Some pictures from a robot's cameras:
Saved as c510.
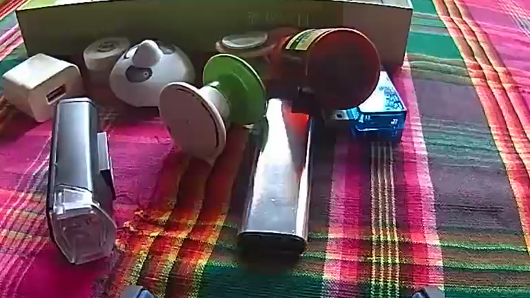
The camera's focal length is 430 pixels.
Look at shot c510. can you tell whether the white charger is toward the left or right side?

left

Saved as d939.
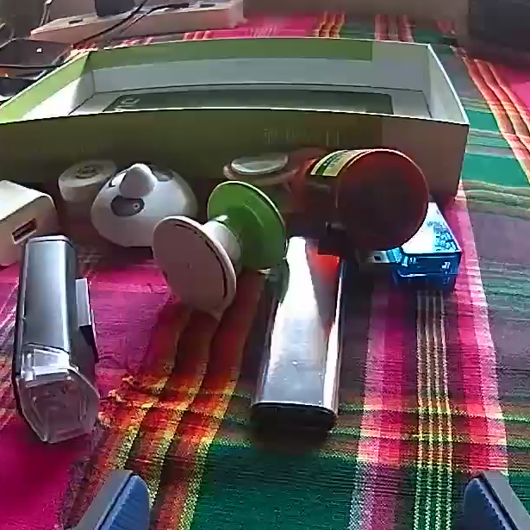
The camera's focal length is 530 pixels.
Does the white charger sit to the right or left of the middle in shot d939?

left

